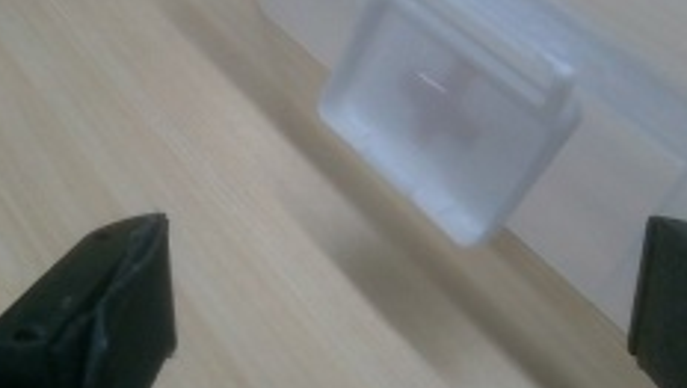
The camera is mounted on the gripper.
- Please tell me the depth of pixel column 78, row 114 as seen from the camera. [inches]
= 10.7
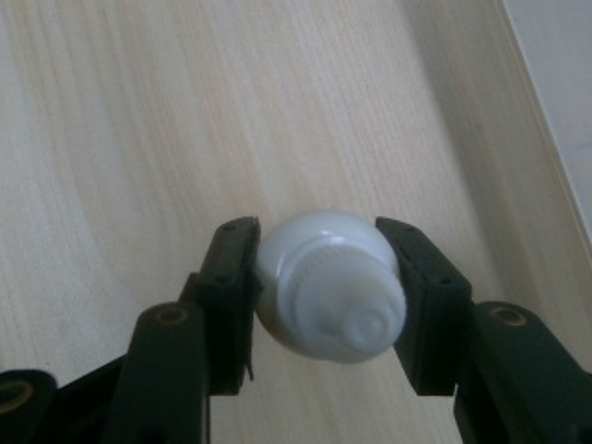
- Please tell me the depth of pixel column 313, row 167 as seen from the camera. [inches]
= 5.5
